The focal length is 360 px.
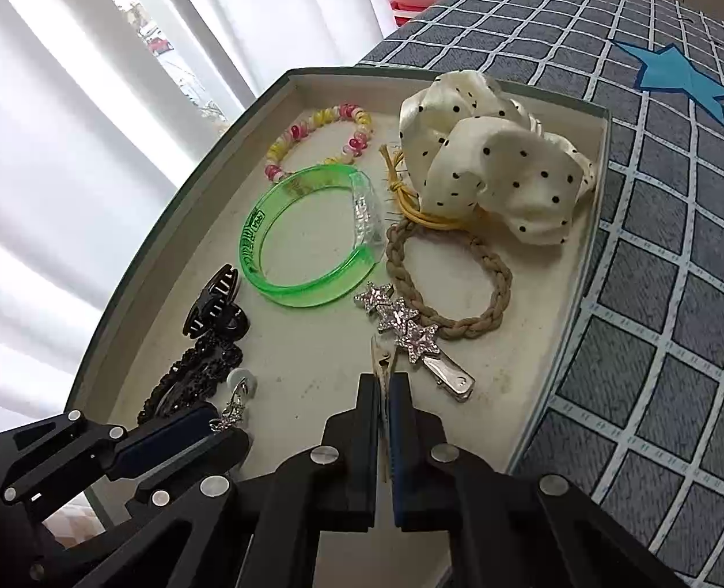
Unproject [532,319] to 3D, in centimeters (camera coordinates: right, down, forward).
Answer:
(6.7, 1.0, 12.8)

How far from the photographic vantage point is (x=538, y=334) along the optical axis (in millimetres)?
125

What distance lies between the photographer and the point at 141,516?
0.276 ft

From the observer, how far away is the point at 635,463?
93 mm

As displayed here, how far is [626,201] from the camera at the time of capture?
13.5 centimetres

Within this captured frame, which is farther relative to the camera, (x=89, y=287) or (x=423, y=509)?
(x=89, y=287)

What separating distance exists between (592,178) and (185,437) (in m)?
0.206

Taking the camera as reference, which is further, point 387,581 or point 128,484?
point 128,484

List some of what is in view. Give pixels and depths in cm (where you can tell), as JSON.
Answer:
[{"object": "braided tan hair tie", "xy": [447, 283]}, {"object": "grey checked cloth", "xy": [707, 191]}, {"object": "silver star-studded hair clip", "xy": [410, 341], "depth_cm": 13.6}, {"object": "narrow beige metal hair clip", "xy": [379, 364], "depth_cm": 13.9}]

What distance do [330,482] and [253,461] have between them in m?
0.082

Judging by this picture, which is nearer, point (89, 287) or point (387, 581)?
point (387, 581)

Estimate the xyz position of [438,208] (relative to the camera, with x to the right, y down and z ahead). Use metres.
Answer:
(0.031, -0.035, 0.138)

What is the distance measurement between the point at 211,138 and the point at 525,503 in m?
0.633

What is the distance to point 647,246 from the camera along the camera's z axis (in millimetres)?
123

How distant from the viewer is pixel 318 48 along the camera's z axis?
0.685m

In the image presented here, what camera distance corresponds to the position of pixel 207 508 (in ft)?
0.196

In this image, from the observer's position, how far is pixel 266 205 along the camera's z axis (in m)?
0.184

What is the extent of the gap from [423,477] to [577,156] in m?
0.153
